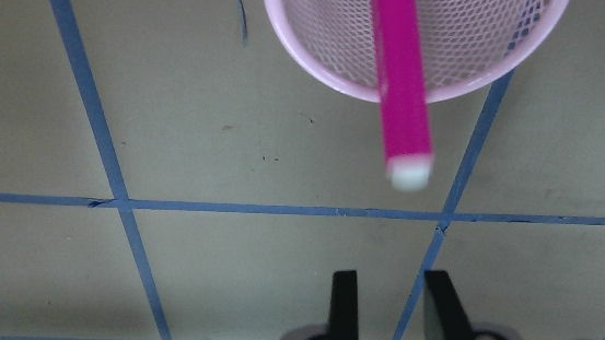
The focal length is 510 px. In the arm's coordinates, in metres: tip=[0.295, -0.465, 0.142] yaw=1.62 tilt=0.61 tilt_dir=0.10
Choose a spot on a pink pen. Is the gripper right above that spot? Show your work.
Pink pen: pixel (395, 16)
Spot straight below the gripper: (359, 38)
Offset right in the picture ≈ 0.007 m
Offset up in the picture ≈ 0.065 m
Picture right, in the arm's axes = (cos(yaw), sin(yaw)) = (cos(1.62), sin(1.62)) = (-0.049, 0.999)
Picture up, in the arm's axes = (-sin(yaw), cos(yaw)) = (-0.999, -0.049)
Move = offset right × picture right + offset up × picture up = 0.007 × (-0.049, 0.999) + 0.065 × (-0.999, -0.049) = (-0.065, 0.004) m
Target = tip + move = (0.295, -0.465) + (-0.065, 0.004) = (0.230, -0.461) m
Length of the move = √((-0.065)² + 0.004²) = 0.065 m
Lined up (within 0.02 m)? 0.065 ≥ 0.02, so no
